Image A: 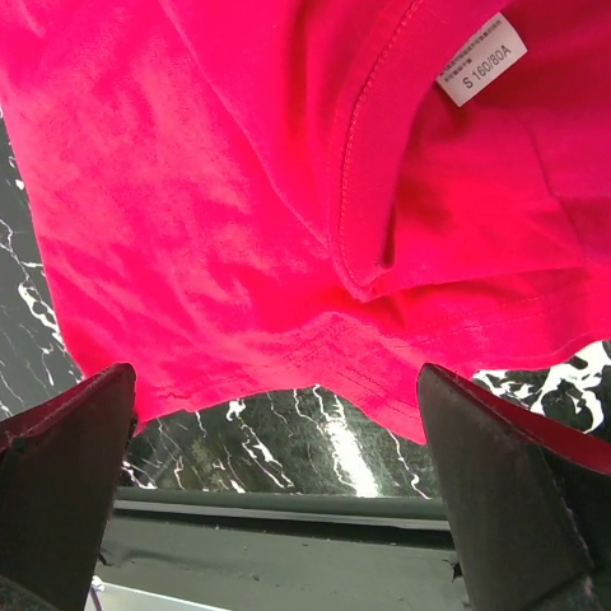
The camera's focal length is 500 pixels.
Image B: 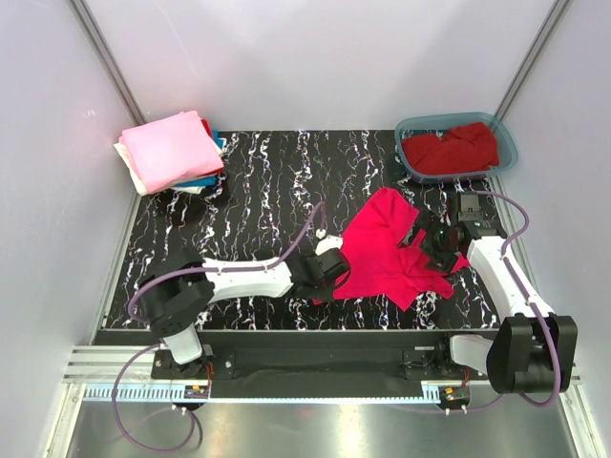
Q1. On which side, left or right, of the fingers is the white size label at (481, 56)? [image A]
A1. Right.

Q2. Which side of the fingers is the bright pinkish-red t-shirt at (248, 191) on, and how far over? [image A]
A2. I'd say 11 mm to the left.

